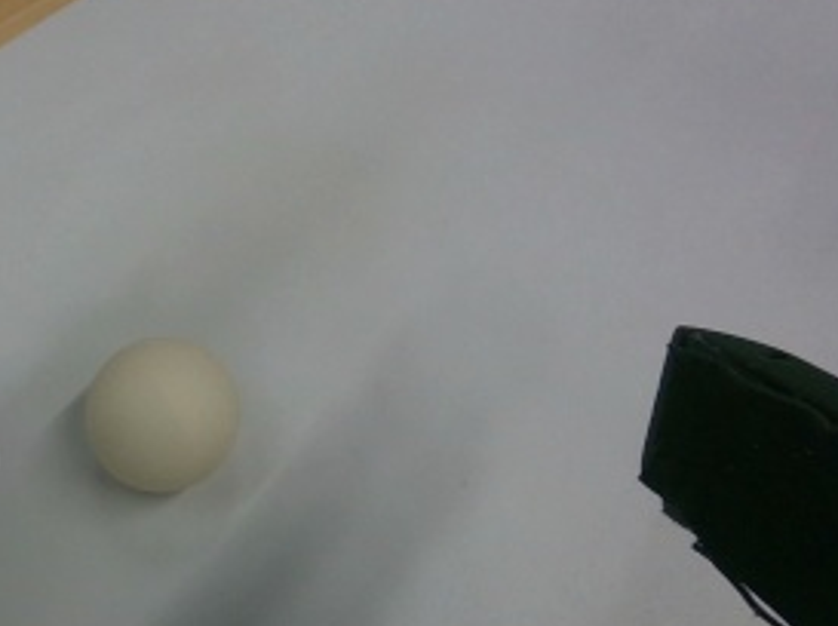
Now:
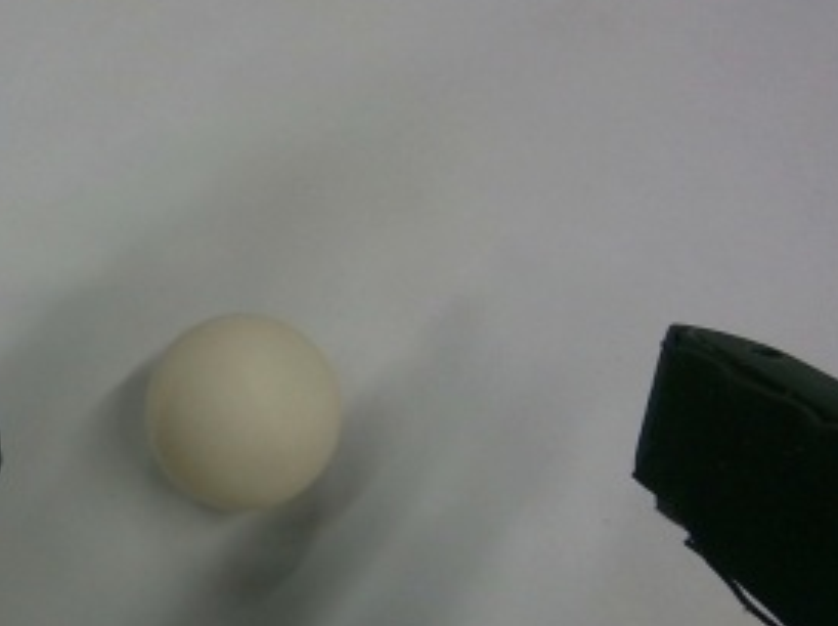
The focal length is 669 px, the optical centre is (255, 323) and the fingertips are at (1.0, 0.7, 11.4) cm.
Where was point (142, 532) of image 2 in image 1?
[94, 521]
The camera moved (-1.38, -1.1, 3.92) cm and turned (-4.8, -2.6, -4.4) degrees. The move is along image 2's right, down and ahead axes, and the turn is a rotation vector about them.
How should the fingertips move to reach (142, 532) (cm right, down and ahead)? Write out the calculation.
Match in image 1: (94, 521)
Lens distortion: small
Corrected for the turn = (94, 521) rotated by (4.8, 2.6, 4.4) degrees = (117, 448)
Shift in y = 448 - 532 = -84 px
Pixels from centre = 448 - 323 = 125 px
Depth = (focal length × move down - pixels from centre × move ahead) / shift = (669 × (-1.1) - 125 × 3.92) / (-84) = (-735.9 - 490) / (-84) = -1225.9 / (-84) = 14.6 cm
Right of the camera = (x - centre x) × depth / focal length = (142 - 255) × 14.6 / 669 = -2.5 cm
Down from the camera = (y - centre y) × depth / focal length = (532 - 323) × 14.6 / 669 = 4.6 cm
Offset = (right, down, depth) - fingertips = (-2.5, 4.6, 14.6) - (1.0, 0.7, 11.4) = (-3.5, 3.9, 3.2) cm
Between the fingers? no
